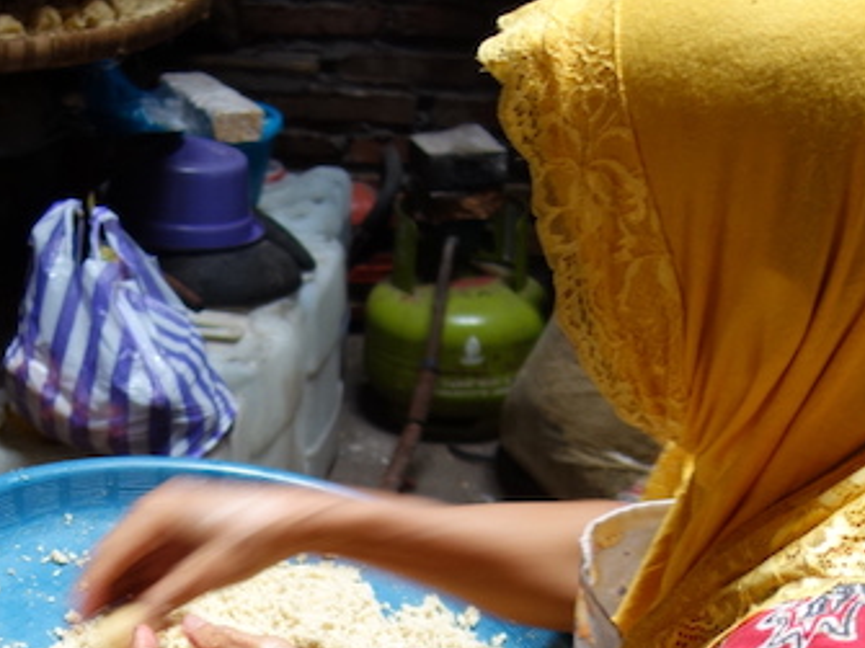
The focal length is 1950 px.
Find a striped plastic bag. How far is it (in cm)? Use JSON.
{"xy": [109, 347], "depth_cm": 219.8}
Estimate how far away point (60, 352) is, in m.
2.21
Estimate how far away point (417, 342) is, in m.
3.17
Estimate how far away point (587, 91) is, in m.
1.15
